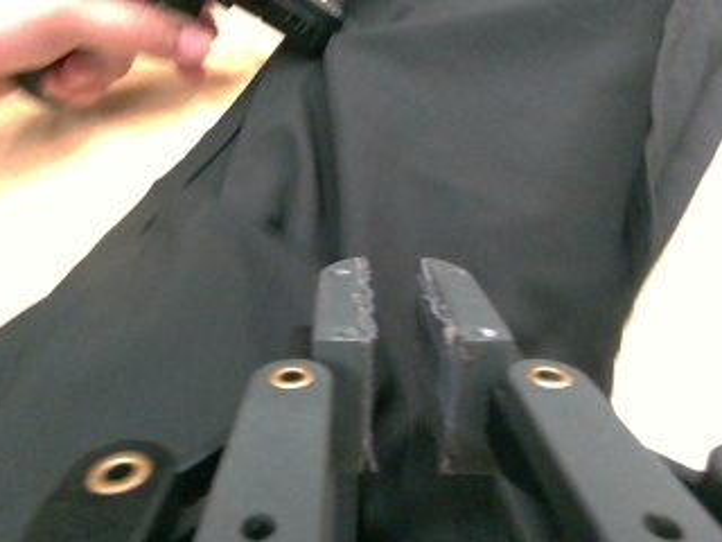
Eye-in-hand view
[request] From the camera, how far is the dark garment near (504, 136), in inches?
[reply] 8.4
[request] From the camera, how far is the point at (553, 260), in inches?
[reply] 7.0
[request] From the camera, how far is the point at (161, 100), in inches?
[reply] 10.4
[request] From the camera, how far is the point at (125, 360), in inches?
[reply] 7.0
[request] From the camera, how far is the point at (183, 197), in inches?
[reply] 8.6
